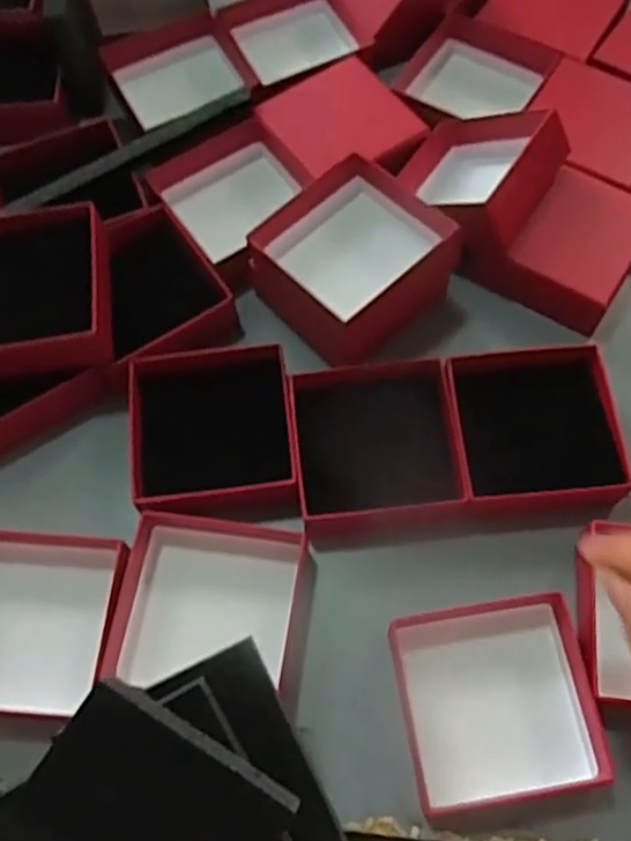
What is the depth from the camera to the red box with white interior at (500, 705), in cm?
37.2
